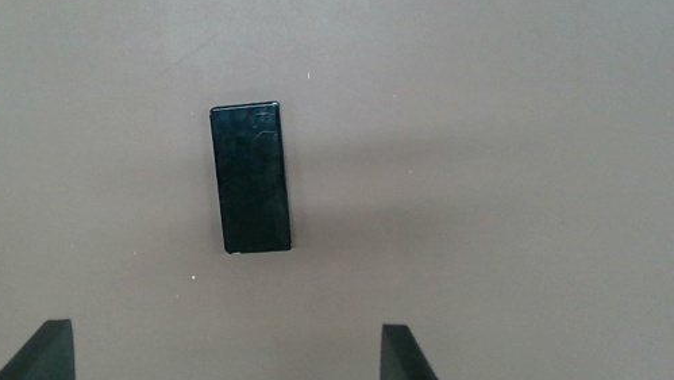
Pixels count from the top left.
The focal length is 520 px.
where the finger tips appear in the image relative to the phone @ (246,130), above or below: Below
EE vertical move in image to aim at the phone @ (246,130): Up
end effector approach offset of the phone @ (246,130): 38cm
